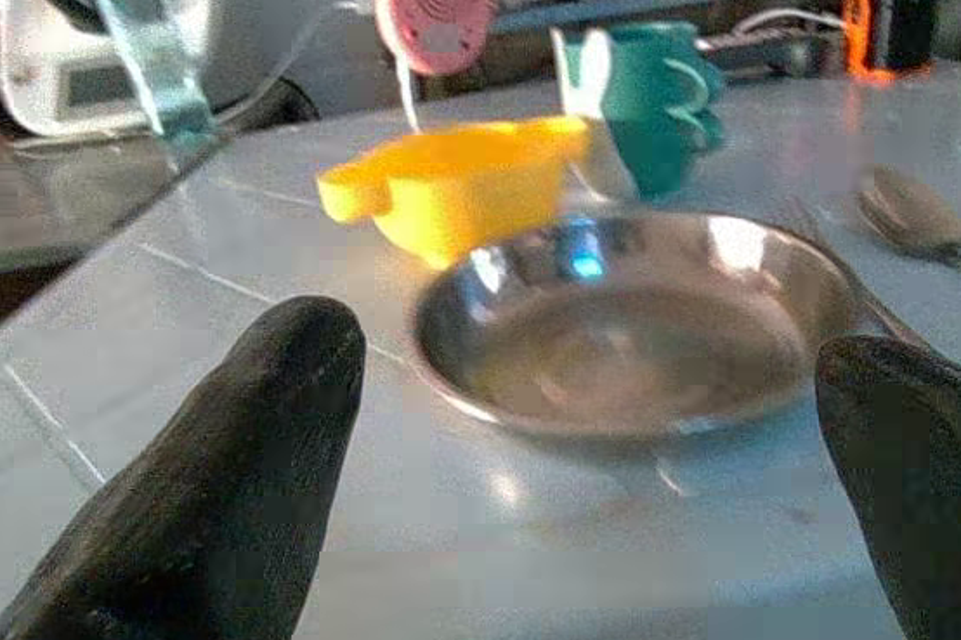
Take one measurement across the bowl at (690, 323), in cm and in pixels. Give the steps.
True size ≈ 15.3 cm
Edge pixels: (415, 335), (853, 317)
Apparent size = sqrt((853 - 415)^2 + (335 - 317)^2) = 438 px
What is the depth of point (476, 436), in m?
0.24
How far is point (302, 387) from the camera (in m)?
0.08
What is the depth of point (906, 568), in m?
0.08
